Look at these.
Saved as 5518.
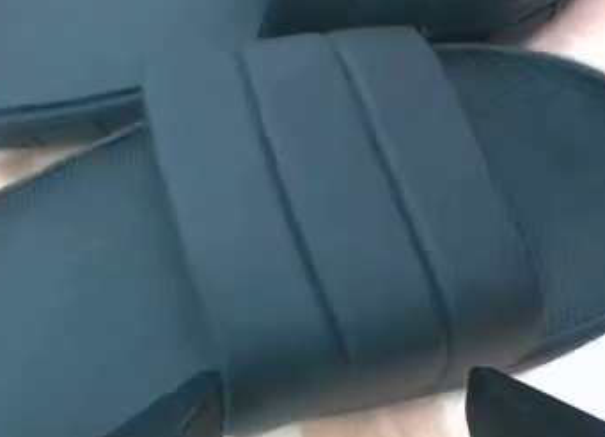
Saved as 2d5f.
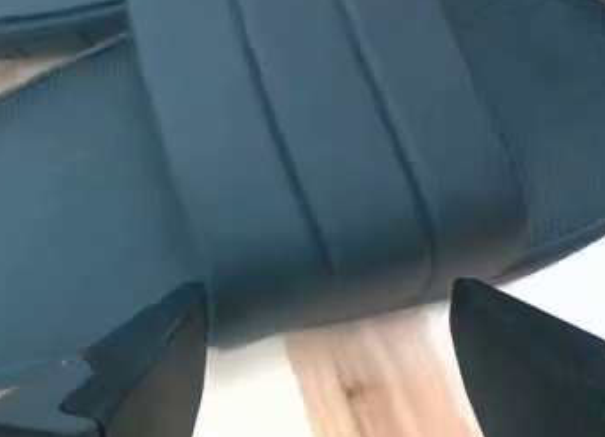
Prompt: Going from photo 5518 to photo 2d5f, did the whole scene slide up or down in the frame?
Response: Up

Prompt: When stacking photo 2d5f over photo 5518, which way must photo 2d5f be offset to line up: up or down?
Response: Down

